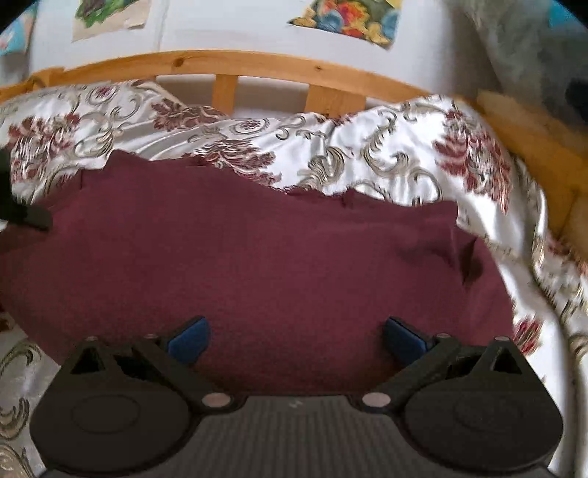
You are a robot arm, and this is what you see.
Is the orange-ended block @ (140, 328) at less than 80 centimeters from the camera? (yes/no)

Not found.

Find a white floral bedspread. Give the pixel, then the depth in centimeters.

(386, 162), 32.9 centimeters

At which pixel can you see the wooden rail, and how far away, in centimeters?

(228, 63), 42.6 centimeters

